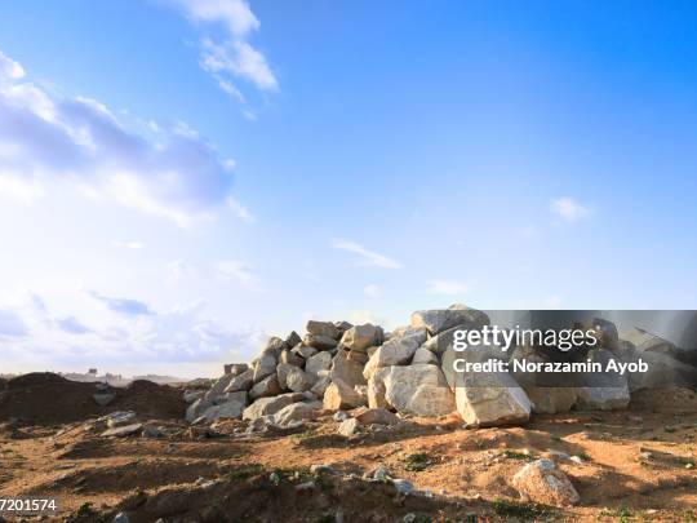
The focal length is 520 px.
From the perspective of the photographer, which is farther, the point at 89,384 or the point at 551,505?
the point at 89,384

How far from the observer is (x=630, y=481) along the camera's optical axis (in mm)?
10522

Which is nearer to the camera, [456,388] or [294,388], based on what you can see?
[456,388]

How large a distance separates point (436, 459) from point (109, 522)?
7336 millimetres

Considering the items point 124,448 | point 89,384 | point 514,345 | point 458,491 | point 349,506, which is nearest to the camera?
point 349,506

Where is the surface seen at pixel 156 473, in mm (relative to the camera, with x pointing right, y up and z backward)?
(-4265, -4731, -11702)

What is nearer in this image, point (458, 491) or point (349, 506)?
point (349, 506)

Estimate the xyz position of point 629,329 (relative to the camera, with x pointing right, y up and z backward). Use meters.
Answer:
(15.10, -3.70, -27.31)

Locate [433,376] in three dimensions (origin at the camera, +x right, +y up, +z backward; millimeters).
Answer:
(2964, -4030, -17996)

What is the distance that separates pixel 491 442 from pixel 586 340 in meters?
10.8

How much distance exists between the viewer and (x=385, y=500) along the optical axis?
26.7 ft

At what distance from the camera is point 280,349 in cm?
2547

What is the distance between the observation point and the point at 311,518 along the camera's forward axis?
7755 millimetres

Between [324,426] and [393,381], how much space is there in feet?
10.1

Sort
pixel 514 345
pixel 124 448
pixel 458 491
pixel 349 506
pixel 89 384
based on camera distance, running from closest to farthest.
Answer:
pixel 349 506 → pixel 458 491 → pixel 124 448 → pixel 514 345 → pixel 89 384

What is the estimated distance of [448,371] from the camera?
18.1m

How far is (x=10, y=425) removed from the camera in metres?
22.5

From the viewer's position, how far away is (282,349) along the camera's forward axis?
25471 mm

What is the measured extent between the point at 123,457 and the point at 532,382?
13638mm

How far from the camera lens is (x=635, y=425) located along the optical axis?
17.5 m

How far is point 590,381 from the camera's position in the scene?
20137mm

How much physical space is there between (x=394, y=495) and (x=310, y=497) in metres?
1.34

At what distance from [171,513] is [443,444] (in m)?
7.50
